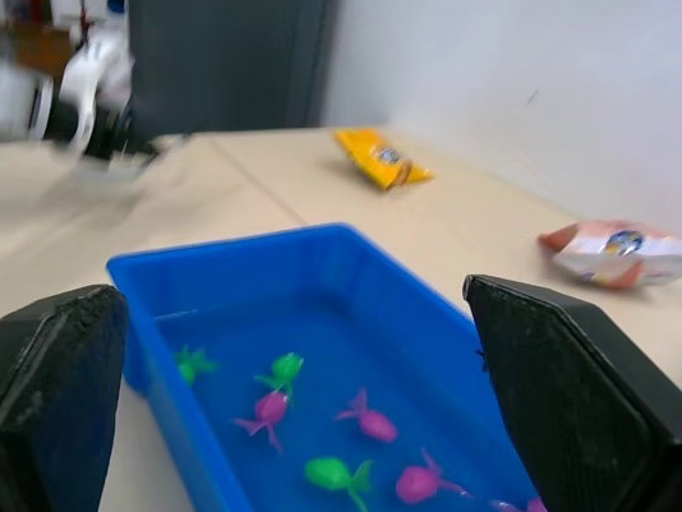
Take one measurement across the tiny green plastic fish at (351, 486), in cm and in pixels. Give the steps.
Physical size ≈ 2.9 cm
Endpoints: (317, 485), (370, 488)
Size in pixels = √((370 - 317)² + (488 - 485)²) = 53 px
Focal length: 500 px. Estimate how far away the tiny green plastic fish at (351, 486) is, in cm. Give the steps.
Depth = focal length × physical size / size in pixels = 500 × 2.9 / 53 = 27.4 cm
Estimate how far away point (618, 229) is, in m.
0.510
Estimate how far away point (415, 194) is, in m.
0.700
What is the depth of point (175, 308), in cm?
36.1
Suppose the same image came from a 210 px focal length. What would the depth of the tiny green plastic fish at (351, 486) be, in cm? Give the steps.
Depth = focal length × physical size / size in pixels = 210 × 2.9 / 53 = 11.5 cm
